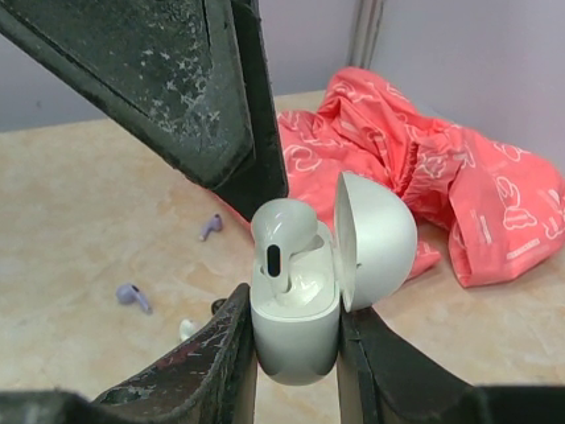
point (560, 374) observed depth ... 40.7 cm
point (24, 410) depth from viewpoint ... 3.4 cm
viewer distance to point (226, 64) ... 9.3 cm
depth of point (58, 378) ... 36.5 cm
